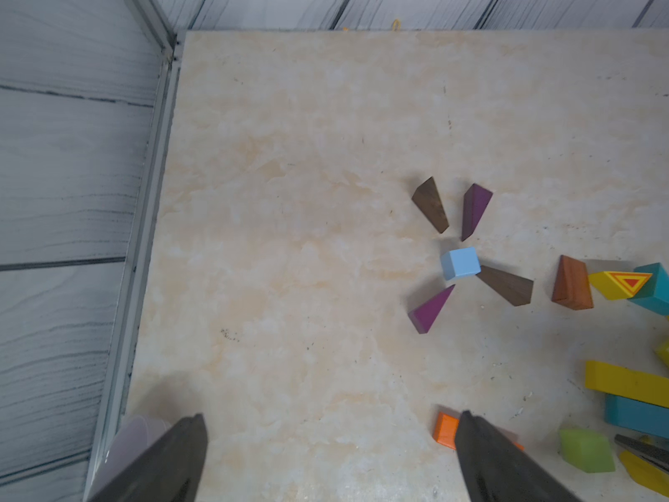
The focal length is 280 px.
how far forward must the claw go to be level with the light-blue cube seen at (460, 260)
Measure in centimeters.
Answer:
23.2 cm from the fingertips.
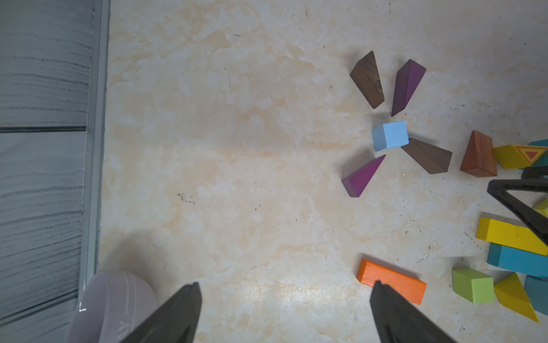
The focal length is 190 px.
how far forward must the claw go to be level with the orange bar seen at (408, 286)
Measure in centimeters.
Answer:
10.8 cm from the fingertips.
